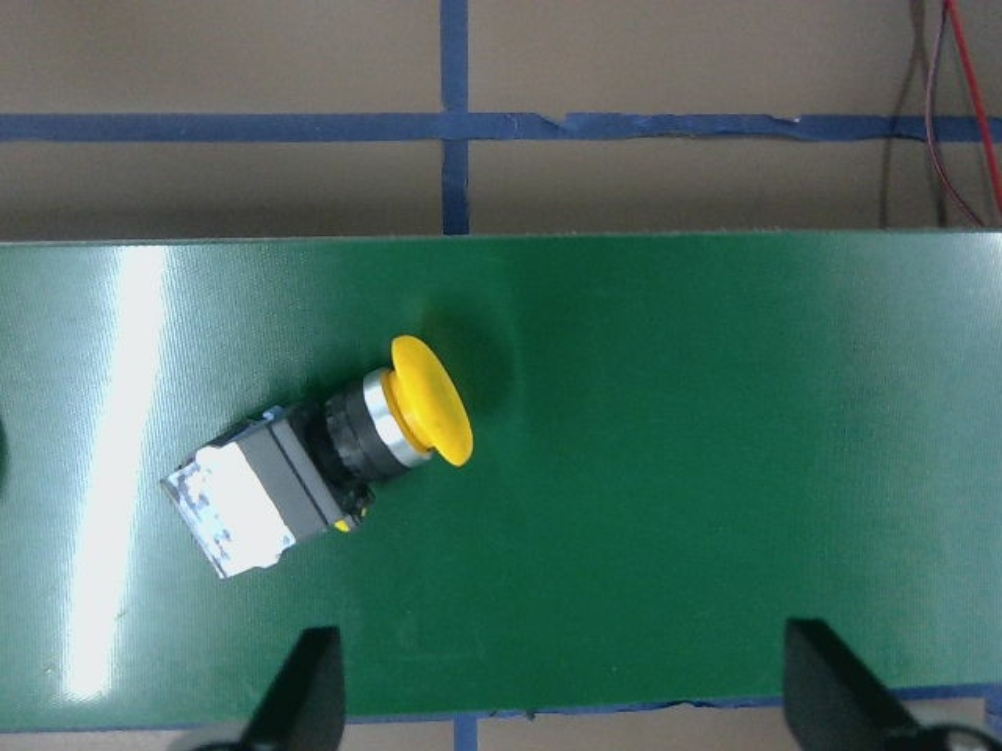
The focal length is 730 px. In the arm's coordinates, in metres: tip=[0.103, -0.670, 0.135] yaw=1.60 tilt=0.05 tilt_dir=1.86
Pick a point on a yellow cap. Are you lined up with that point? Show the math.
Yellow cap: at (423, 398)
Going straight down, the gripper lands at: (531, 539)
Gap right in the image ≈ -0.031 m
Gap up in the image ≈ 0.049 m
Image right, in the arm's axes = (cos(yaw), sin(yaw)) = (cos(1.60), sin(1.60)) = (-0.029, 1.000)
Image up, in the arm's axes = (-sin(yaw), cos(yaw)) = (-1.000, -0.029)
Move = gap right × image right + gap up × image up = -0.031 × (-0.029, 1.000) + 0.049 × (-1.000, -0.029) = (-0.048, -0.032) m
Target = tip + move = (0.103, -0.670) + (-0.048, -0.032) = (0.055, -0.702) m
Length of the move = √((-0.048)² + (-0.032)²) = 0.058 m
Lined up (within 0.02 m)? 0.058 ≥ 0.02, so no
